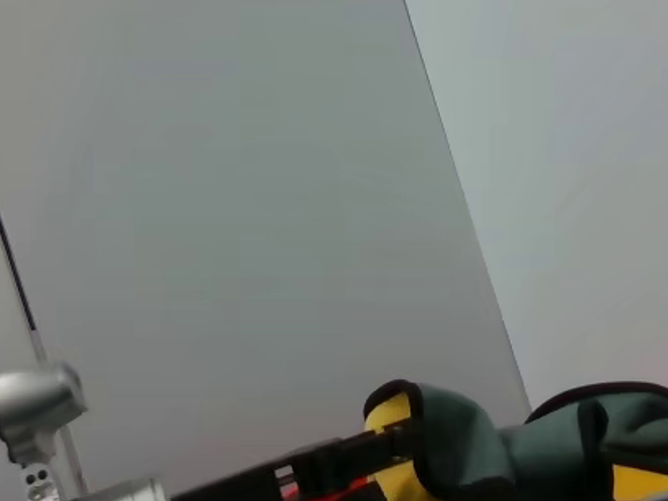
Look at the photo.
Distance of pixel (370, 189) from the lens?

87.5 cm

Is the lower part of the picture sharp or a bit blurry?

The lower part is a bit blurry, with soft edges on the objects there.

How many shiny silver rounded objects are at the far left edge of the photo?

There is one shiny silver rounded object at the far left edge.

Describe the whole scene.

Most of the view is taken up by plain pale grey and white flat surfaces, with a slanted dark line between two of them. Along the bottom are grey-green and yellow padded-looking pieces with black edging, a dark bar-like part with a bit of red near it, and silver metallic parts toward the left.

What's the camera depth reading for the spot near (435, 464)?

58.2 cm

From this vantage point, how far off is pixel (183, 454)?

80.5 cm

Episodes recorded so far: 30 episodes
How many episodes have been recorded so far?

30 episodes

